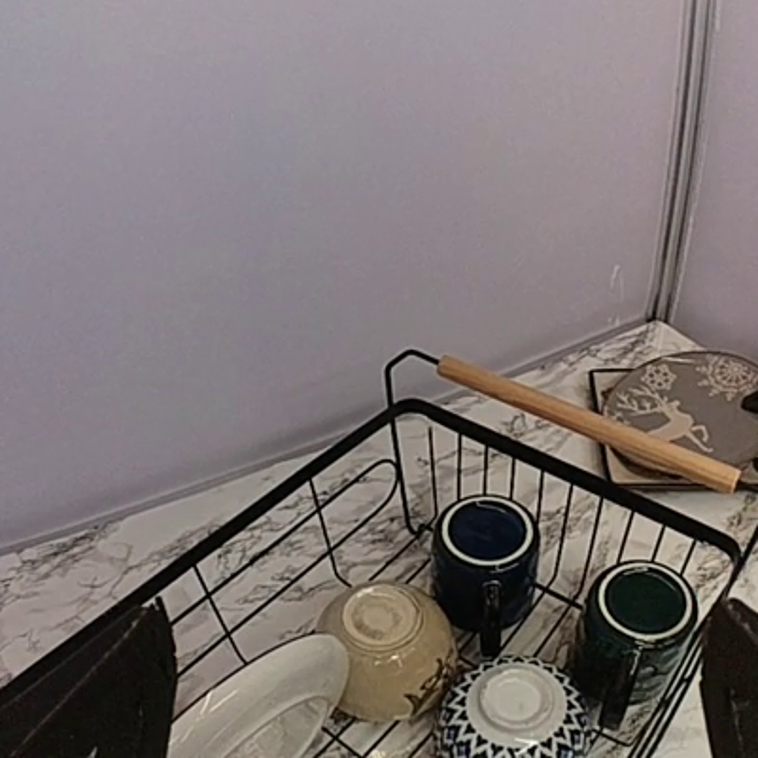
### If this picture were projected onto a translucent screen, which side would the blue patterned bowl @ 513,709 be on for someone watching from behind it: right or left?
left

### Which side of the blue patterned bowl @ 513,709 would you tap to send it toward the middle of the picture, left or right?
right

